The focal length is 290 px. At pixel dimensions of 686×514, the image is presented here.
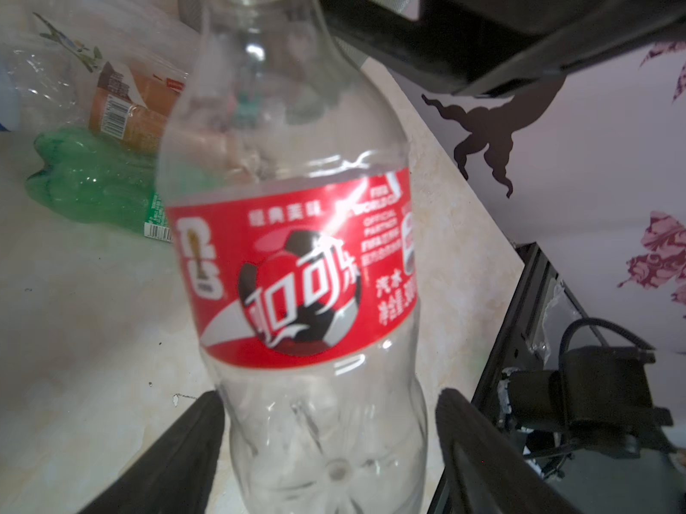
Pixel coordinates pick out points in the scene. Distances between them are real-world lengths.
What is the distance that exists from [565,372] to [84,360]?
17.48 inches

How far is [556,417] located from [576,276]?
355 millimetres

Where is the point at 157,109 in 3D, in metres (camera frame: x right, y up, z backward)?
(-0.141, 0.104, -0.205)

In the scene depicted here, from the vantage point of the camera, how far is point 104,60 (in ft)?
0.706

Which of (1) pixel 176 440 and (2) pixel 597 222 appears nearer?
(1) pixel 176 440

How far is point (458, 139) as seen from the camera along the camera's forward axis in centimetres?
58.0

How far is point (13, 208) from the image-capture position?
19.0 cm

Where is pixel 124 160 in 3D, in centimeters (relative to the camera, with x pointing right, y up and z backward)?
(-15.6, 6.5, -19.4)

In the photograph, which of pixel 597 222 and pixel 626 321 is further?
pixel 626 321

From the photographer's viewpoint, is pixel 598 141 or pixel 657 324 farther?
pixel 657 324

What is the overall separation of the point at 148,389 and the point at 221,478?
0.263 ft

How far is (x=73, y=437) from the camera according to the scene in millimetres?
176

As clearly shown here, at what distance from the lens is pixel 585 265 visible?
562mm

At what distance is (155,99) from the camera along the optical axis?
8.12 inches

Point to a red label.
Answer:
[299,275]

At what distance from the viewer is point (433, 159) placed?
19.74 inches

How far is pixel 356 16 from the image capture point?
0.080 m

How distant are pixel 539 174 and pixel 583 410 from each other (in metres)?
0.379
